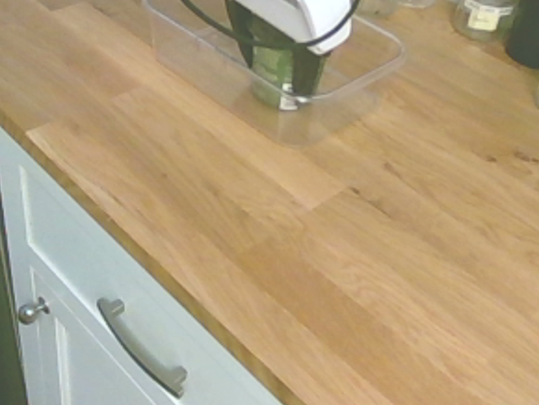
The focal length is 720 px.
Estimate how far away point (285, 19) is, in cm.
66.1
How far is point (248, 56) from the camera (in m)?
0.786
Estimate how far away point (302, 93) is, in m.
0.727
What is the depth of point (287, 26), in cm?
66.5
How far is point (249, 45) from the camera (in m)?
0.779
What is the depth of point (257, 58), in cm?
79.6
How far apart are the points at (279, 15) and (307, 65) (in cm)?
6.2
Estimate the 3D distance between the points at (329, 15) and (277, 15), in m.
0.067
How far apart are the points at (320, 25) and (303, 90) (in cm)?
11.9
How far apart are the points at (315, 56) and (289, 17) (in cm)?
6.0
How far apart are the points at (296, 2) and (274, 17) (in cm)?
4.5
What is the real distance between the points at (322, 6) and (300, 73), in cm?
10.9
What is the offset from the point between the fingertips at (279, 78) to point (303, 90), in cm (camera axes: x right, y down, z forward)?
2.1, 1.5, -5.0
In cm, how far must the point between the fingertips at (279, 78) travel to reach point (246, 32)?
6.1
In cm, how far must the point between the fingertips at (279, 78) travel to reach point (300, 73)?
7.0
